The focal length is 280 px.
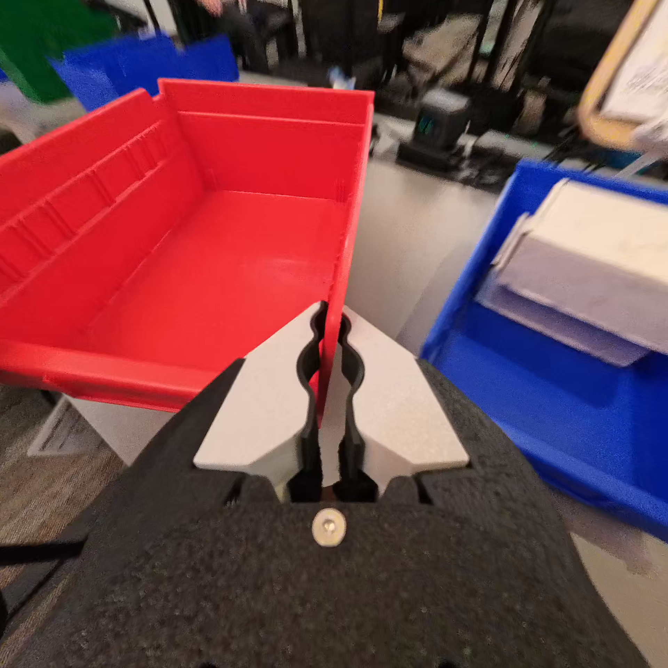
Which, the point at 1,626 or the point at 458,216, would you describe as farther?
the point at 458,216

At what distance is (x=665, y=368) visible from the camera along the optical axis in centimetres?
25.3

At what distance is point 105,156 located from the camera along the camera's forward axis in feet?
0.747

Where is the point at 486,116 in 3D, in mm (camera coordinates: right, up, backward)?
(917, 1309, -1689)

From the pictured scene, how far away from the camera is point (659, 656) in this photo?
0.173 m

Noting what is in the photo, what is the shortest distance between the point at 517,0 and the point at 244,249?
2.627 m

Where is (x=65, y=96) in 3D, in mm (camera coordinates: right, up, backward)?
(-689, 609, -720)

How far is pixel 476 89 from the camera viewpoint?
69.94 inches

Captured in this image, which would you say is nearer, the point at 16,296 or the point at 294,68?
the point at 16,296

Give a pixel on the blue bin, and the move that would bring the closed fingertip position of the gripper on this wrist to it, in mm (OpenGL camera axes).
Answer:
(542, 415), offset (192, -90, -104)

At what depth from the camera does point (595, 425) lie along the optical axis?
0.250 meters

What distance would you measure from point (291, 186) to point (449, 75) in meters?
3.000

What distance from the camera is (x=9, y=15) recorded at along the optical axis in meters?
0.594

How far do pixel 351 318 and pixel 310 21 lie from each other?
2.190 m

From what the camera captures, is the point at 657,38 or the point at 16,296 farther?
the point at 657,38

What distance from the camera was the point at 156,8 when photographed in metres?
3.191

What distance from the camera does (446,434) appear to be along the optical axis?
7.0cm

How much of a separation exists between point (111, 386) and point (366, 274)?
0.971 ft
